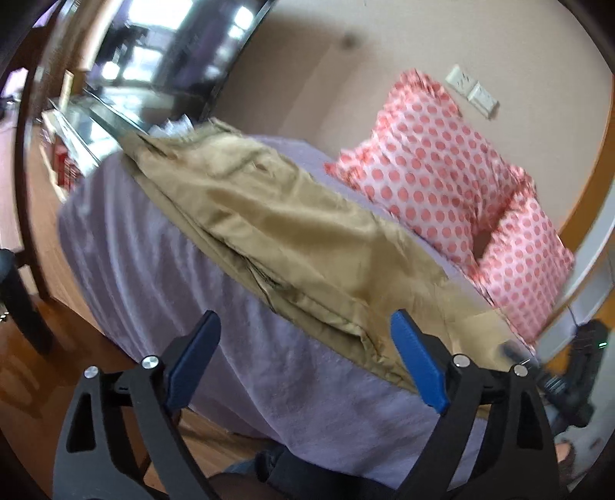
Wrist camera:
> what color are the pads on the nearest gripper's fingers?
The finger pads are blue.
> How much distance separates the camera from the lilac sheet at pixel 162,292, in cm?
~17.0cm
> What distance is the spot at pixel 139,166 from the camera at, in cm?
~13.4cm
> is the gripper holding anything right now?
No, both grippers in view are open and empty.
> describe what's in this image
A wrist camera view of a bed with a rumpled cover laid across it, patterned pillows at one end, black robot grippers in the foreground and a wooden floor beside the bed.
